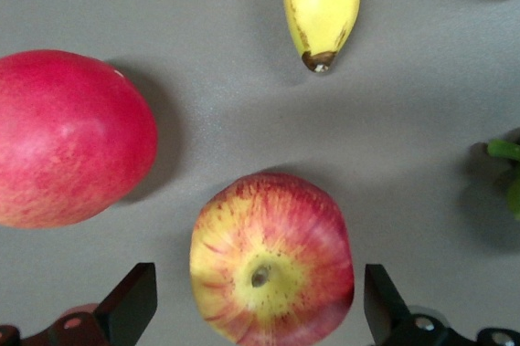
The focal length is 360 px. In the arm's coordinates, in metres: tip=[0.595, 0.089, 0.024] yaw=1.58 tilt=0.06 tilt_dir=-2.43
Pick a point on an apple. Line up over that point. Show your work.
Apple: at (272, 278)
Going straight down, the gripper lands at: (260, 283)
Offset right in the picture ≈ 0.008 m
Offset up in the picture ≈ 0.017 m
Picture right, in the arm's axes = (cos(yaw), sin(yaw)) = (cos(1.58), sin(1.58)) = (-0.009, 1.000)
Picture up, in the arm's axes = (-sin(yaw), cos(yaw)) = (-1.000, -0.009)
Move = offset right × picture right + offset up × picture up = 0.008 × (-0.009, 1.000) + 0.017 × (-1.000, -0.009) = (-0.017, 0.008) m
New position = tip + move = (0.595, 0.089) + (-0.017, 0.008) = (0.578, 0.097) m
Distance to move = √((-0.017)² + 0.008²) = 0.019 m
Lined up before moving (within 0.02 m)? 0.019 < 0.02, so yes
